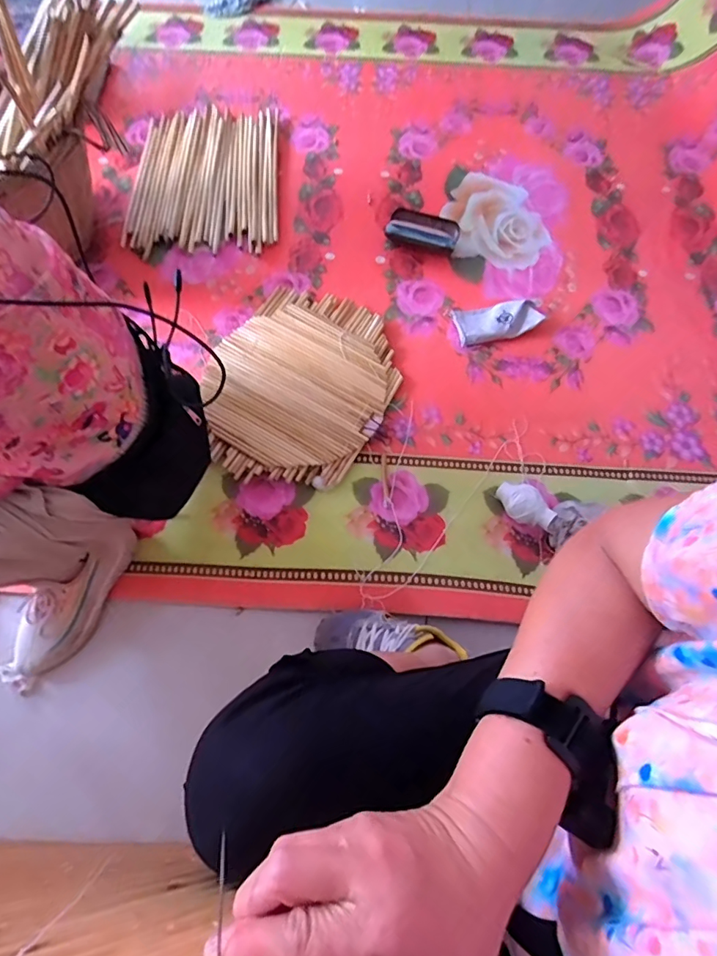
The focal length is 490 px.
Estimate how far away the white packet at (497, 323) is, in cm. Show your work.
Endpoints: (456, 331), (544, 314)
Physical span ~ 18.4 cm
Span in the image = sqrt((544 - 456)**2 + (331 - 314)**2) = 90 px
Distance = focal length * physical span / span in the image = 490 * 18.4 / 90 = 100.2 cm
